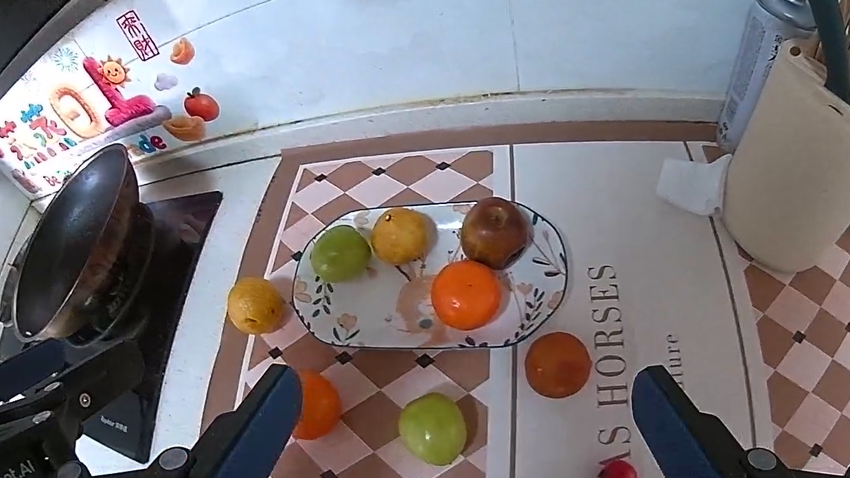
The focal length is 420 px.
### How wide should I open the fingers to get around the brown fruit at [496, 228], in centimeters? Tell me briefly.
A gripper closing on the brown fruit at [496, 228] needs an opening of about 6.3 cm.

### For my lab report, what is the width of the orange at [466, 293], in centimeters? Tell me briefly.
The real-world width of the orange at [466, 293] is close to 6.1 cm.

